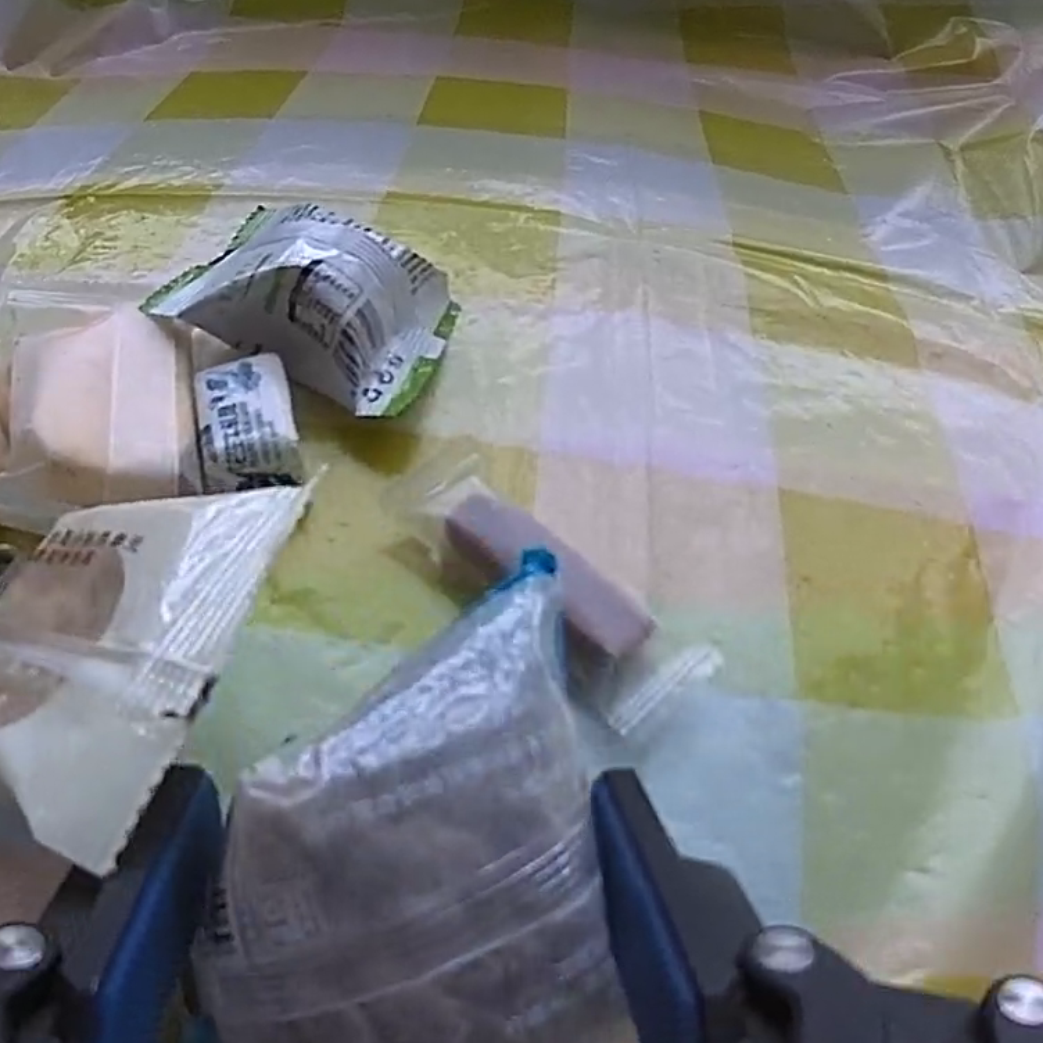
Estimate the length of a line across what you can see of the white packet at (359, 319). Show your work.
Physical size ≈ 5.9 cm
Edges: (224, 252), (439, 359)
Apparent size = √((439 − 224)² + (359 − 252)²) = 240 px
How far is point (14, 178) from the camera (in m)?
0.28
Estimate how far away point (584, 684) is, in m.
0.15
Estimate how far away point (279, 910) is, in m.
0.09
